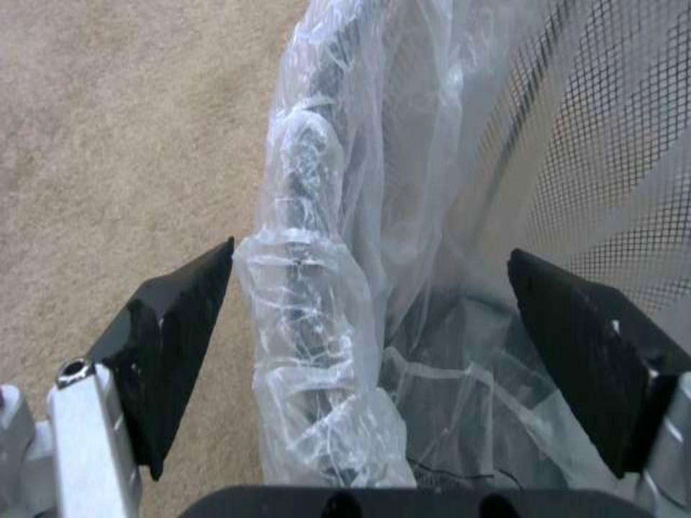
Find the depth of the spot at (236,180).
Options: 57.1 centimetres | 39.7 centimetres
39.7 centimetres

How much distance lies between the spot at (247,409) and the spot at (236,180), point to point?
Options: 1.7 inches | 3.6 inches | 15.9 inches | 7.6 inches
7.6 inches

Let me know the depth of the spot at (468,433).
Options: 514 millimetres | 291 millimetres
291 millimetres

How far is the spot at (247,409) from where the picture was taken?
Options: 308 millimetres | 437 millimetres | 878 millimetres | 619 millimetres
308 millimetres

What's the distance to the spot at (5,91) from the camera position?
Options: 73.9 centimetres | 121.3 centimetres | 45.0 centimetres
45.0 centimetres

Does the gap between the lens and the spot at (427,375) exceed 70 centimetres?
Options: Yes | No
No

